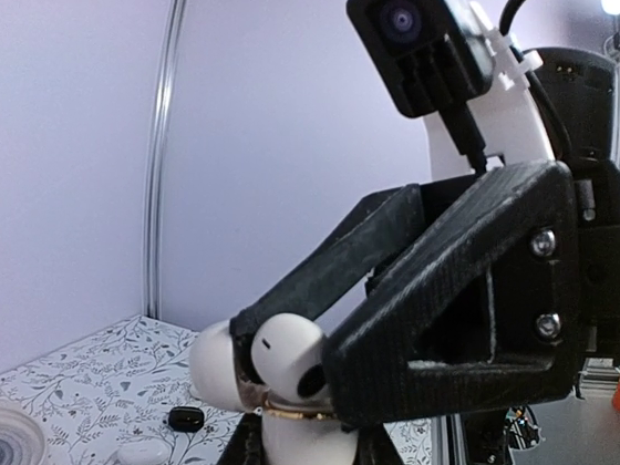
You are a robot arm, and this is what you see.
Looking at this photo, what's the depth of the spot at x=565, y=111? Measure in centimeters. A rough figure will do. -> 14
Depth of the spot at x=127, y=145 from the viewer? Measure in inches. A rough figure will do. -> 30
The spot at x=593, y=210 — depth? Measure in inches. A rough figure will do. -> 4
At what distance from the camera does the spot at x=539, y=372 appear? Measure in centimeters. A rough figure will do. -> 7
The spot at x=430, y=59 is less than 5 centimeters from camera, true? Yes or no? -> No.
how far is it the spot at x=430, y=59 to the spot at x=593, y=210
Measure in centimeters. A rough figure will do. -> 7
